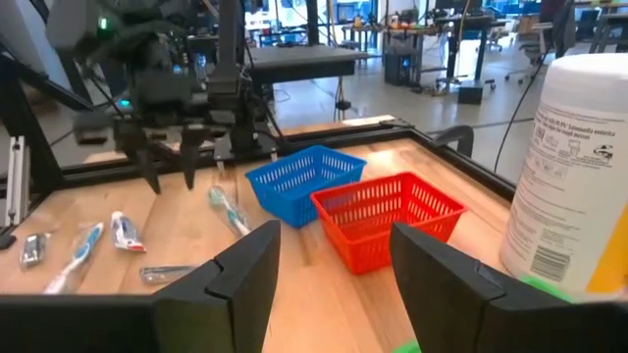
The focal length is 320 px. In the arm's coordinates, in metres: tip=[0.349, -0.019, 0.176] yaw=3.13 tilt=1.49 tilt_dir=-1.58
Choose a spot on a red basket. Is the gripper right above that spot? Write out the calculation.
Red basket: at (360, 206)
Going straight down, the gripper lands: below the image
Gap right in the image ~ 0.045 m
Gap up in the image ~ 0.286 m
Image right, in the arm's axes = (cos(yaw), sin(yaw)) = (cos(3.13), sin(3.13)) = (-1.000, 0.012)
Image up, in the arm's axes = (-sin(yaw), cos(yaw)) = (-0.012, -1.000)
Move = gap right * image right + gap up * image up = 0.045 * (-1.000, 0.012) + 0.286 * (-0.012, -1.000) = (-0.048, -0.285) m
New position = tip + move = (0.349, -0.019) + (-0.048, -0.285) = (0.301, -0.304) m
Distance to move = sqrt((-0.048)**2 + (-0.285)**2) = 0.289 m
Lined up (within 0.02 m)? 0.289 >= 0.02, so no
